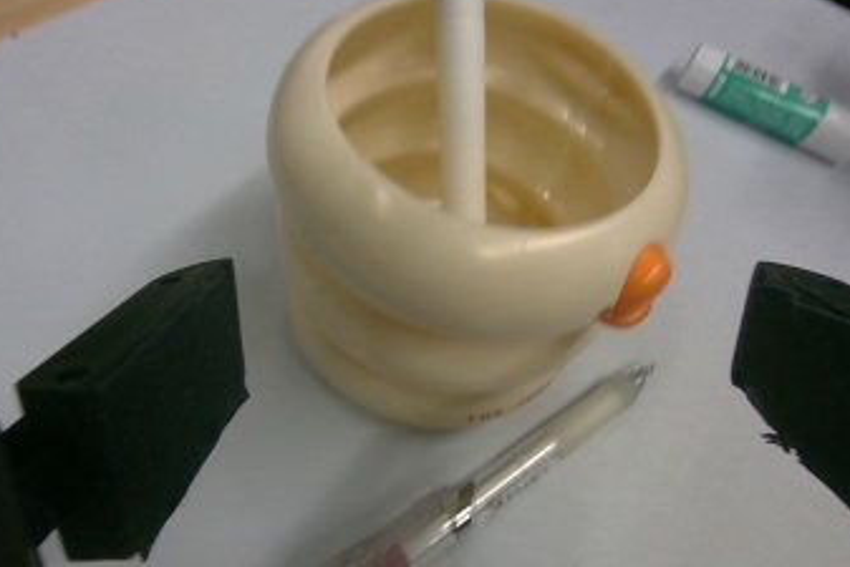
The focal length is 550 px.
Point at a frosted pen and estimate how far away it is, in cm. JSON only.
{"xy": [457, 505], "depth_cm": 17.0}
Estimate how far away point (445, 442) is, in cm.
18.0
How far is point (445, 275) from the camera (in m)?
0.106
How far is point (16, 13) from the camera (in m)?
0.277
